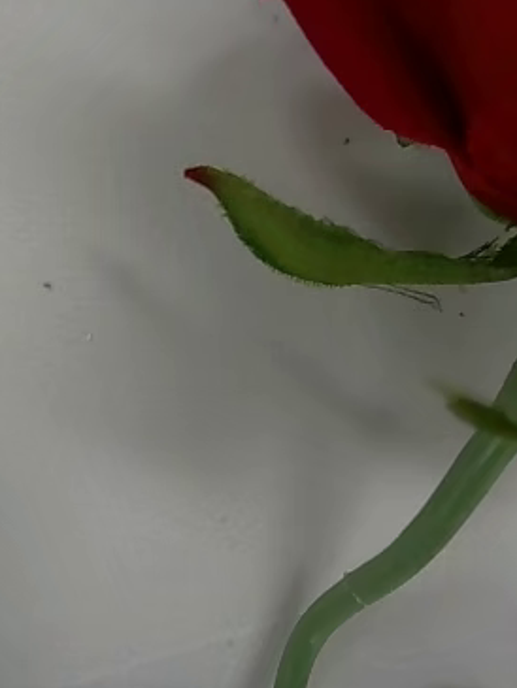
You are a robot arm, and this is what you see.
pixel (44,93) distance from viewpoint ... 0.085 metres
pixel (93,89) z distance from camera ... 0.086 metres
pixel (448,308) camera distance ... 0.097 metres
